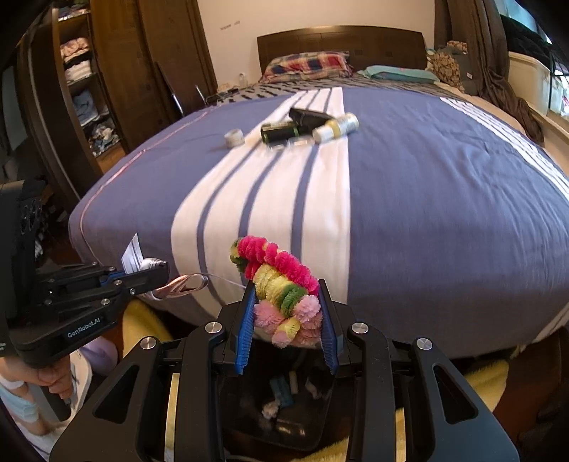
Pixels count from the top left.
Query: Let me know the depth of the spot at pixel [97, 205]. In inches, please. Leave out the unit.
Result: 14.1
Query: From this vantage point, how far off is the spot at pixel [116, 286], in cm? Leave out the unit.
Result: 12.4
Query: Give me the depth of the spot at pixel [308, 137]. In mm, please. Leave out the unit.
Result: 338
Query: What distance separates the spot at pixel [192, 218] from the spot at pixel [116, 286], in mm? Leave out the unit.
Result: 127
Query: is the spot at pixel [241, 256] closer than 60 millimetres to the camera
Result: nope
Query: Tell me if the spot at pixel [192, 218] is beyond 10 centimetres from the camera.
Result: yep
